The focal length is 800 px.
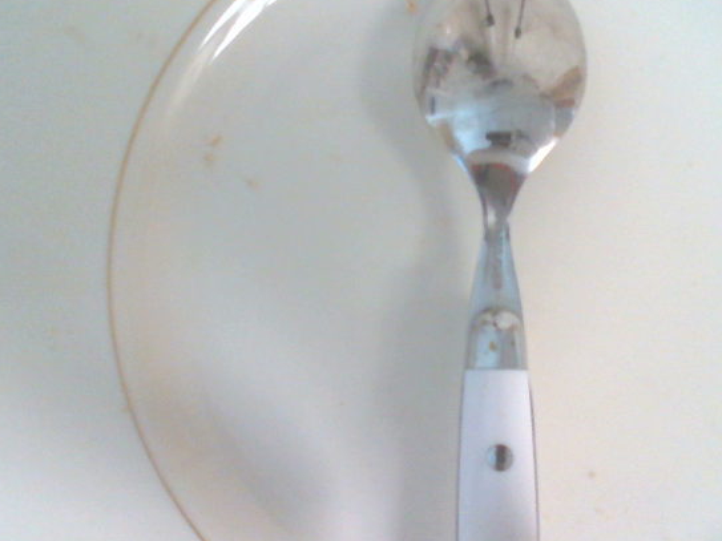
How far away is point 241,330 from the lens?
179 mm

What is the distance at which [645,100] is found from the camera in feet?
0.59

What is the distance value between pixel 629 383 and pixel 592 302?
2.0 cm

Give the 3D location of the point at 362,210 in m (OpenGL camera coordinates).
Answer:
(0.000, 0.013, -0.180)

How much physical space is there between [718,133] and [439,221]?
2.54 inches

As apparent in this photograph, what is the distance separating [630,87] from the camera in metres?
0.18

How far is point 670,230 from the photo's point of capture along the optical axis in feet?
0.60

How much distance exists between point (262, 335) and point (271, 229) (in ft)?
0.08

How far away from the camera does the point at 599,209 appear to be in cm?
18.3

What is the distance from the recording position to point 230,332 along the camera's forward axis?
0.18 metres

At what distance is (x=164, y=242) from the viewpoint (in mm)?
177

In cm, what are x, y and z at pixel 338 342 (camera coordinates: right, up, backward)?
(-0.5, -1.6, -18.0)

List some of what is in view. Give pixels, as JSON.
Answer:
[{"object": "spoon", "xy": [501, 214]}]

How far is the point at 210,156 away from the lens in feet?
0.59

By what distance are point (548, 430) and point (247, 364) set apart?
2.71 inches
